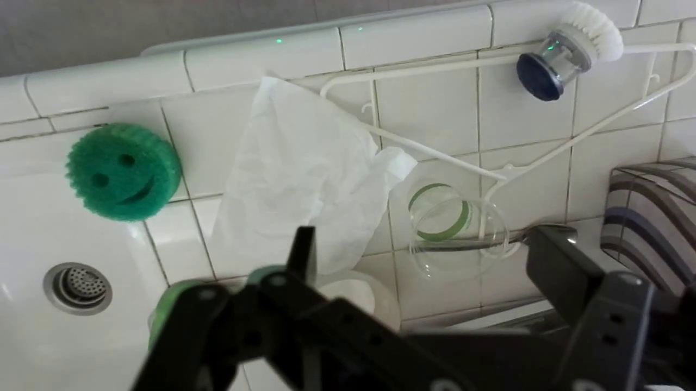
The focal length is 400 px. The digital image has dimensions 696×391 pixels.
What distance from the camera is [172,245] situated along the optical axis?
47.1 centimetres

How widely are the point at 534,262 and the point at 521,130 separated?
340 mm

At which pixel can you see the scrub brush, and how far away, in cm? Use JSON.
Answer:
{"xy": [565, 54], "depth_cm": 38.4}

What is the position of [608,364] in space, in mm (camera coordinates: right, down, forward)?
(49, 32, 75)

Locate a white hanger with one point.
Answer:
(429,67)

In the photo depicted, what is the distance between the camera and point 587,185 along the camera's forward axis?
49.2 centimetres

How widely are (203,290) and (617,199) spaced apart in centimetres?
52.3

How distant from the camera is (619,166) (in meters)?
0.486

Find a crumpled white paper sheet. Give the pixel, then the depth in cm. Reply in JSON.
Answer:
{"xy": [305, 178], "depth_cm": 44.6}

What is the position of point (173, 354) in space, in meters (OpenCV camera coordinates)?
(-0.038, 0.034, 0.086)

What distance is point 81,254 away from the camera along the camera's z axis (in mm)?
468

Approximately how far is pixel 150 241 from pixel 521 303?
489 millimetres

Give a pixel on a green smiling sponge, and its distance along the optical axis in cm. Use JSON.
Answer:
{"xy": [124, 172], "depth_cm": 39.5}

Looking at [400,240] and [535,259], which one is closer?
[535,259]

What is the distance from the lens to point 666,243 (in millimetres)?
420

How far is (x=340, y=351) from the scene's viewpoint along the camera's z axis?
8.4 centimetres

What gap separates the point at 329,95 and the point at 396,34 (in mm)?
92

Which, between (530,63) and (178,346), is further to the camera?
(530,63)

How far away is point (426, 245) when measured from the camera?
0.501 metres

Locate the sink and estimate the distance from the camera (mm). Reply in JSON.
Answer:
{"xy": [32, 218], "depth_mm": 447}

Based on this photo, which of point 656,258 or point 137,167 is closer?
point 137,167

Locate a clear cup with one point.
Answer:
(442,214)

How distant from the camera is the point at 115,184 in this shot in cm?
39.8
